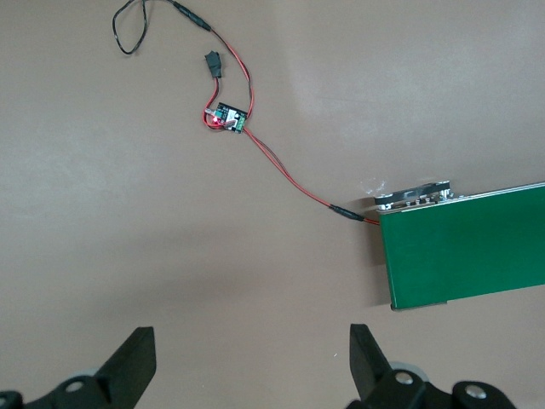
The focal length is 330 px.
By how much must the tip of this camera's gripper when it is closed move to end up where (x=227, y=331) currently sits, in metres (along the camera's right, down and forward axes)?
(-0.074, 0.156, 0.421)

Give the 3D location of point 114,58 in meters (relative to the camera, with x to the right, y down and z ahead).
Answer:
(-0.258, -0.240, 0.525)

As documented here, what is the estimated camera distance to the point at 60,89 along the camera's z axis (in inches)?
21.01

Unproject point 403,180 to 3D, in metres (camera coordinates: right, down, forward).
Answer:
(0.210, -0.046, 0.540)

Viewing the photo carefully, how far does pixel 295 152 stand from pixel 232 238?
178mm

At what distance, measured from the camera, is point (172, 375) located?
600 mm

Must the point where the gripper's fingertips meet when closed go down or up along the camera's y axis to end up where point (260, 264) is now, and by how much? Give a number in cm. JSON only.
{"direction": "down", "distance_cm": 3.4}

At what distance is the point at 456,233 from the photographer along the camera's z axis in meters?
0.481

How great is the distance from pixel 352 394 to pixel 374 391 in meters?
0.580

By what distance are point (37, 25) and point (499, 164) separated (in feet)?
2.539

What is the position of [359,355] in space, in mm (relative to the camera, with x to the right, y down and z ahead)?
(34, 59, 132)

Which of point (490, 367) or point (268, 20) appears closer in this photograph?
point (268, 20)

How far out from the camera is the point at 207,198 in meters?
0.553

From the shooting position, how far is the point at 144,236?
56.5cm

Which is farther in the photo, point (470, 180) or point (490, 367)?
point (490, 367)

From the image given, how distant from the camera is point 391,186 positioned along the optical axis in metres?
0.542

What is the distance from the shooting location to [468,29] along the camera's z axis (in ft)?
1.658

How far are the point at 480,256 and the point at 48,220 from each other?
0.700 meters

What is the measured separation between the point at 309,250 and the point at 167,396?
382 millimetres

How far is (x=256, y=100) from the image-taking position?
528 mm

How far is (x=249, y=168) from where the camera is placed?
0.544 m

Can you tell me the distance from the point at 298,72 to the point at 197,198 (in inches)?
10.28

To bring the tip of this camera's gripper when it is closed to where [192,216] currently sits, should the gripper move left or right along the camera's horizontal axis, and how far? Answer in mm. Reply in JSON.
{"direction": "left", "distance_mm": 129}

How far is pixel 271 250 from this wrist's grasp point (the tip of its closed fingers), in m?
0.398

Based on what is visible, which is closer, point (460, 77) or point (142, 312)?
point (460, 77)
